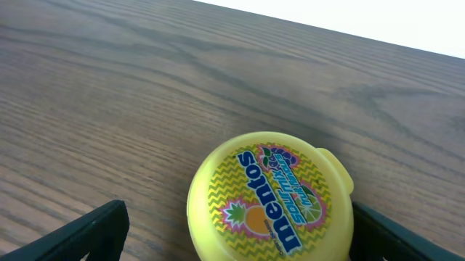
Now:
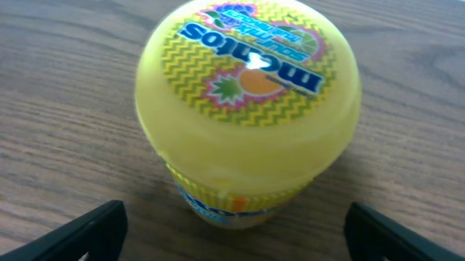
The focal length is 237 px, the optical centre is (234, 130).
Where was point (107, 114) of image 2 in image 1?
[185, 153]
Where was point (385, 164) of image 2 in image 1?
[423, 222]
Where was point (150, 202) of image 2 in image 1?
hidden
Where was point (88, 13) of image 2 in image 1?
[169, 62]
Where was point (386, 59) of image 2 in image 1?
[426, 122]
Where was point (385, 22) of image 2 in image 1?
[426, 86]
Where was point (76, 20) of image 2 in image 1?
[160, 68]
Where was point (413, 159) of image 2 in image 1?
[451, 221]
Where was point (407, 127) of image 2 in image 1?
[446, 190]
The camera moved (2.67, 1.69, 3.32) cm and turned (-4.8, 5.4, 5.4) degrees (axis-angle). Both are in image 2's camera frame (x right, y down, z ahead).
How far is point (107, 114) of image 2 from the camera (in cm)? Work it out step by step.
Match in image 1: (185, 153)
Lens distortion: small
Corrected for the turn = (185, 153) rotated by (4.8, -5.4, -5.4) degrees = (163, 139)
Parallax in x = 163 − 107 = 56 px
Pixels from centre = 163 − 234 = -71 px
Depth = (focal length × move right − pixels from centre × move ahead) / parallax = (237 × 2.67 − (-71) × 3.32) / 56 = (632.79 − (-235.72)) / 56 = 868.51 / 56 = 15.5 cm
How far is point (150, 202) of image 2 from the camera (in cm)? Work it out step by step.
Match in image 1: hidden, so can't triangulate
Depth by eye ≈ 12.6 cm
